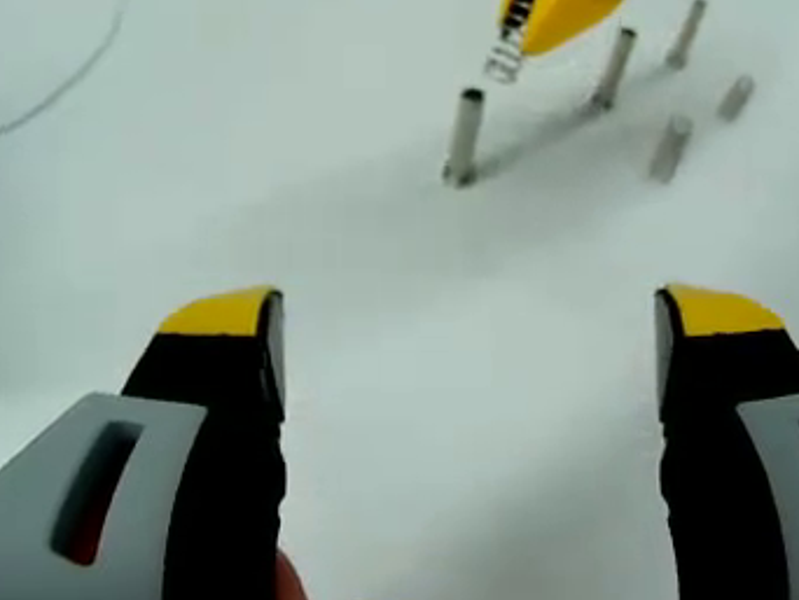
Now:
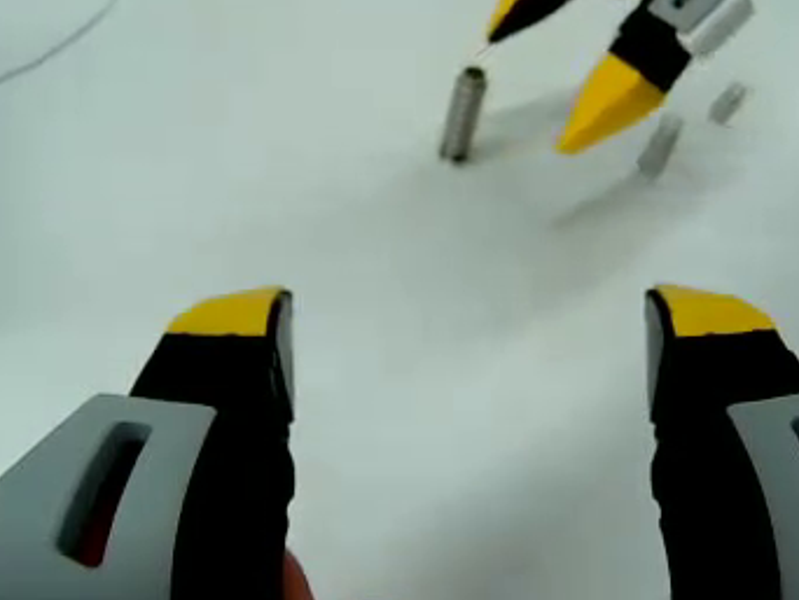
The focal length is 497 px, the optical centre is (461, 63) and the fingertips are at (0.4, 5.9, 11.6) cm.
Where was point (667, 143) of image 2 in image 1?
[676, 145]
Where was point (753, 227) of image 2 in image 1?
[768, 220]
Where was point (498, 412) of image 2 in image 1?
[509, 420]
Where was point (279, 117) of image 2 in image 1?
[280, 149]
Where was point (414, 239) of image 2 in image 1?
[421, 262]
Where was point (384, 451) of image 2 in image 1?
[397, 464]
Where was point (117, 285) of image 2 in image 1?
[132, 323]
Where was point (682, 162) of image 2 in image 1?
[693, 162]
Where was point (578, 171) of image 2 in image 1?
[587, 181]
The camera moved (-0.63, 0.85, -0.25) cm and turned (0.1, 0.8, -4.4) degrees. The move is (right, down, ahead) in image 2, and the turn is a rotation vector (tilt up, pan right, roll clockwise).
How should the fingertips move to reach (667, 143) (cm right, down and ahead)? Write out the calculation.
Same point in image 1: (676, 145)
Lens distortion: too large to triangulate
Estimated depth ≈ 28.9 cm
Right of the camera ≈ 12.8 cm
Down from the camera ≈ 5.0 cm
From the fingertips = (right, down, depth) - fingertips = (12.8, 5.0, 28.9) - (0.4, 5.9, 11.6) = (12.4, -0.9, 17.3) cm
Is that point where the fingertips would close? no
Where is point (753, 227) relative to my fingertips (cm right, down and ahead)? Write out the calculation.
Same point in image 1: (768, 220)
Lens distortion: too large to triangulate
Estimated depth ≈ 25.4 cm
Right of the camera ≈ 17.9 cm
Down from the camera ≈ 10.1 cm
From the fingertips = (right, down, depth) - fingertips = (17.9, 10.1, 25.4) - (0.4, 5.9, 11.6) = (17.5, 4.2, 13.8) cm
Is that point where the fingertips would close? no
